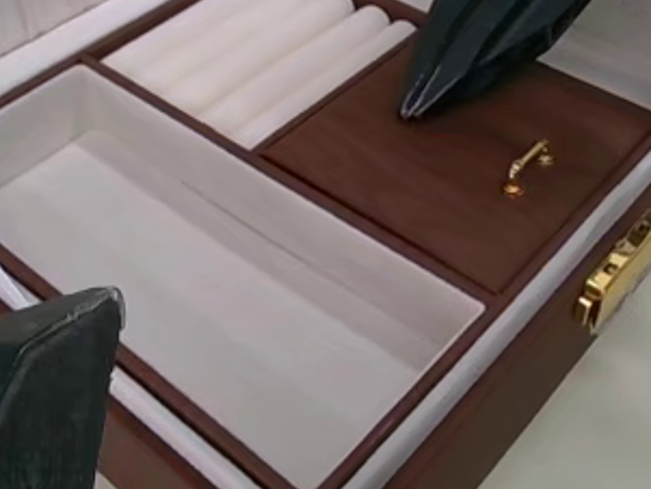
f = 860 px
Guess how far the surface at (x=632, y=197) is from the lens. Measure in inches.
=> 8.3
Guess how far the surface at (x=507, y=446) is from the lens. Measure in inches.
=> 8.7
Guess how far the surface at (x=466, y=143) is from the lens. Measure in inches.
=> 8.7
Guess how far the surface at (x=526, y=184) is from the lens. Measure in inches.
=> 8.3
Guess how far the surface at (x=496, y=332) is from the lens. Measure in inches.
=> 7.2
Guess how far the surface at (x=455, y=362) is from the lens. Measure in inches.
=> 7.1
